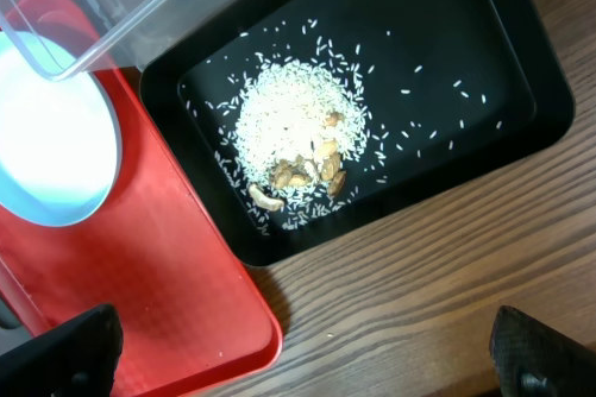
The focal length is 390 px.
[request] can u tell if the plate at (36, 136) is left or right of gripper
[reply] Left.
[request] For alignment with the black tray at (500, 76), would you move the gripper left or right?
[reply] Right.
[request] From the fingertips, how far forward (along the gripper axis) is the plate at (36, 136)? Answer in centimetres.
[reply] 29 centimetres.
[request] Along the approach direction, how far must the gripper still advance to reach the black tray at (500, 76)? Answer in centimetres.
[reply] 21 centimetres.
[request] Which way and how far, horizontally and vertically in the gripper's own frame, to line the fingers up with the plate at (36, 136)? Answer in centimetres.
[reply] Left by 27 centimetres, then down by 4 centimetres.
